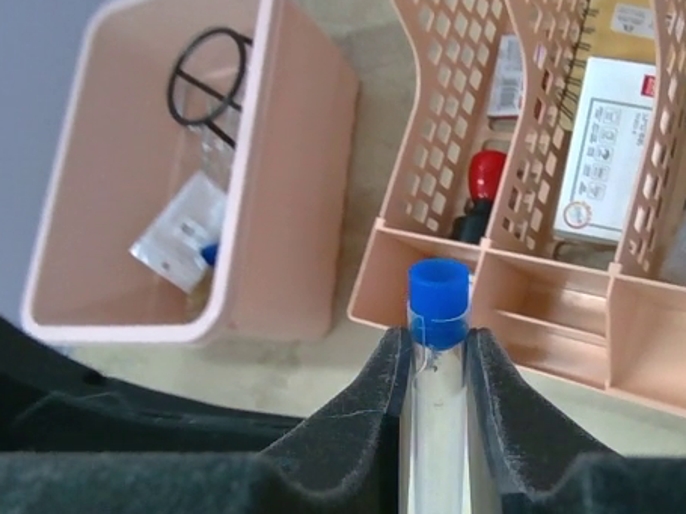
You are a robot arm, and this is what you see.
What depth would a depth sensor at the camera report for the surface at (80, 440)?
Roughly 7.5 inches
What's the z-distance of the surface at (79, 210) from the camera?
Roughly 22.5 inches
What distance separates the surface at (79, 210) from the surface at (447, 223)?
Roughly 11.8 inches
How far does the camera sit from the surface at (543, 430)?
Roughly 3.3 inches
How far away does the surface at (560, 397) sit from the point where this was shot?
Roughly 16.6 inches
Which one is closer up, the surface at (465, 56) or the surface at (302, 443)?
The surface at (302, 443)
So how far away from us is the surface at (447, 223) in this picture?
Roughly 19.6 inches
